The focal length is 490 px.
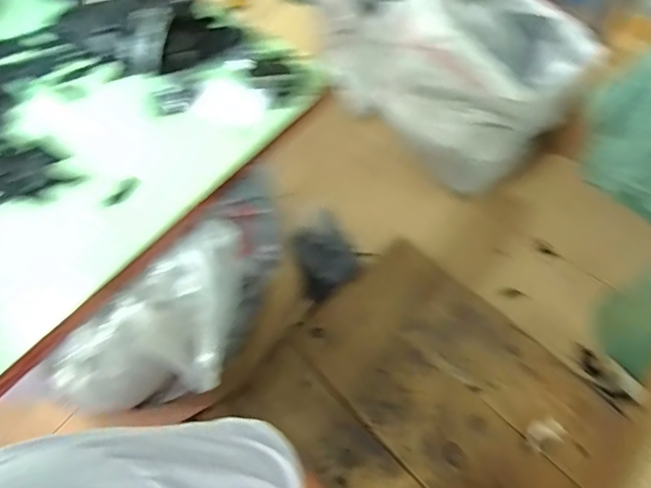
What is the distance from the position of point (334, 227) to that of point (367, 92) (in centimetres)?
63.0

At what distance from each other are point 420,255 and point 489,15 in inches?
31.56

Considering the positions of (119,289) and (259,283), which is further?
(259,283)

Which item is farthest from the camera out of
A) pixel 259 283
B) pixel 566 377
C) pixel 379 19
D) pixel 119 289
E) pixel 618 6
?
pixel 379 19

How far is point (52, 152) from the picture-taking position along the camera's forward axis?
1019 mm

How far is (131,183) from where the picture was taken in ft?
3.273

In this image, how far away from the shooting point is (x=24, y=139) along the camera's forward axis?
1.039 metres

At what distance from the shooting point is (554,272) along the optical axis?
1632mm

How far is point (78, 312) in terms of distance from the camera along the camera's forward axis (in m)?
0.872

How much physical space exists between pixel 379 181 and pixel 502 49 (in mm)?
600

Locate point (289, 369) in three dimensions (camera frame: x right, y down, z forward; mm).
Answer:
(-101, 349, 1364)

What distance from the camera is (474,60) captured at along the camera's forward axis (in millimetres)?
1525

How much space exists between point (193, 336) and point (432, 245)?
3.557ft

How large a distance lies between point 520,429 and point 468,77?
1.053 meters

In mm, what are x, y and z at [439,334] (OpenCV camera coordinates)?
(327, 259, 1405)

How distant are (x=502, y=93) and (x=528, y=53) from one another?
0.513ft

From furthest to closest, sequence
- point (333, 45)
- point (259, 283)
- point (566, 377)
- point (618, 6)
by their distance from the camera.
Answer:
1. point (333, 45)
2. point (618, 6)
3. point (566, 377)
4. point (259, 283)

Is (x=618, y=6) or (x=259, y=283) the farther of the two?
(x=618, y=6)

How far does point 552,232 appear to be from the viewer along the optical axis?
168.5cm

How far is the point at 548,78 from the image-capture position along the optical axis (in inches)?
59.11

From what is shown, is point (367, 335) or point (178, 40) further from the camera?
point (367, 335)

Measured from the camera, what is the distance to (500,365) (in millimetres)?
1374

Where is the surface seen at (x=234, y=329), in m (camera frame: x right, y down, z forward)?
(-0.204, 0.190, 1.096)
